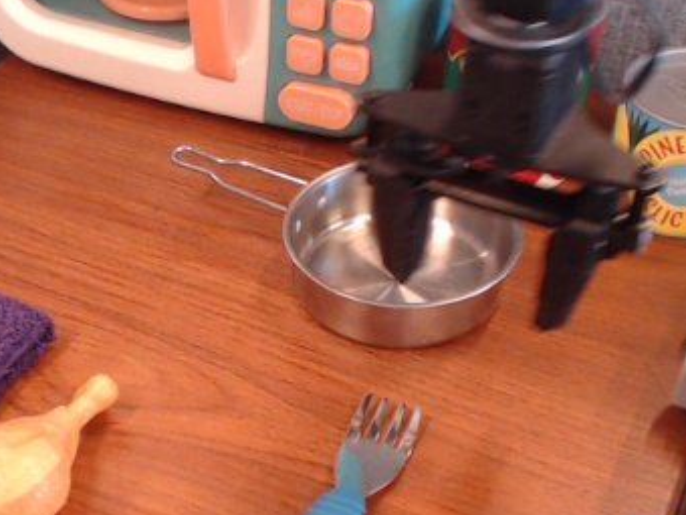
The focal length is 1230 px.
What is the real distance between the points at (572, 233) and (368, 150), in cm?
7.6
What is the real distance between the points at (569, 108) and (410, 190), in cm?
5.7
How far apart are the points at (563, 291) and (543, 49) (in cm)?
8.6
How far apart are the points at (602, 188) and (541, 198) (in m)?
0.019
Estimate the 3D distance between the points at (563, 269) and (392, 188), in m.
0.062
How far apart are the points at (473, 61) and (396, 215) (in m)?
0.065
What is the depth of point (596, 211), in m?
0.383
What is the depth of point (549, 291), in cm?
40.3
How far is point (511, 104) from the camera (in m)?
0.368
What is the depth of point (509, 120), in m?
0.372
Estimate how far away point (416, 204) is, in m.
0.428
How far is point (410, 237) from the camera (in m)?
0.433
